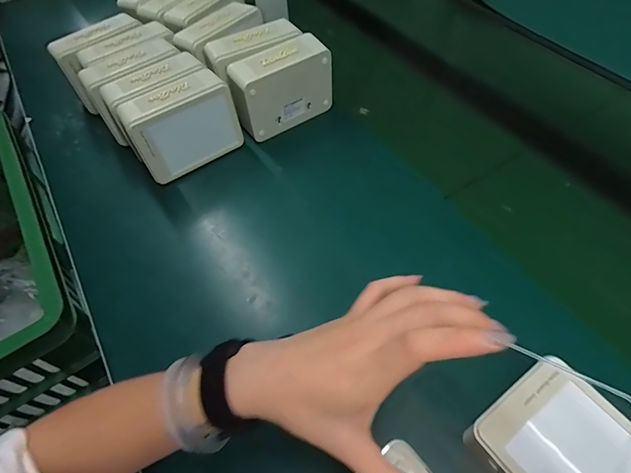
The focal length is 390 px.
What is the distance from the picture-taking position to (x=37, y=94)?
885 millimetres

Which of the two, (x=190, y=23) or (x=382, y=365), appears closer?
(x=382, y=365)

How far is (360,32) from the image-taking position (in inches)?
27.06

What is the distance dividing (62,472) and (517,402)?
1.152 feet

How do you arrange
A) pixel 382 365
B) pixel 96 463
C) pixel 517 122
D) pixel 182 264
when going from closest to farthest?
pixel 382 365
pixel 96 463
pixel 182 264
pixel 517 122

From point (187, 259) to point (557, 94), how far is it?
723mm

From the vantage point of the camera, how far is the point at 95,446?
28.5cm

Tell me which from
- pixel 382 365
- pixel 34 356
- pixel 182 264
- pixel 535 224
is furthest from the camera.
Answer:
pixel 535 224

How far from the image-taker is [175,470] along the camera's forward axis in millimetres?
397

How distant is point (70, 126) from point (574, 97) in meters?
0.889

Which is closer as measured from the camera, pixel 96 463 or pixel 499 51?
pixel 96 463

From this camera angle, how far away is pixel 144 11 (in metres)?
0.631

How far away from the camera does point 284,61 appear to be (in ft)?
1.702

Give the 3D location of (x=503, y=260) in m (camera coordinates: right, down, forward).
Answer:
(0.286, 0.037, 0.594)

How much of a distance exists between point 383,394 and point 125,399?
0.638ft

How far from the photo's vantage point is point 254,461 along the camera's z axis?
0.429 m

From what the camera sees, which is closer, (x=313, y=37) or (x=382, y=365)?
(x=382, y=365)

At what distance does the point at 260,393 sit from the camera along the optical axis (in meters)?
0.242

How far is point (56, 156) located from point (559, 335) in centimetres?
80.3

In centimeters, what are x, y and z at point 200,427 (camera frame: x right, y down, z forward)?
(-7.6, 12.8, 26.0)

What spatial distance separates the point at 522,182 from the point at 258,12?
472 mm

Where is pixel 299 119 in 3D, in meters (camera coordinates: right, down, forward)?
(-0.023, -0.176, 0.597)

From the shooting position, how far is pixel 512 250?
59.0cm
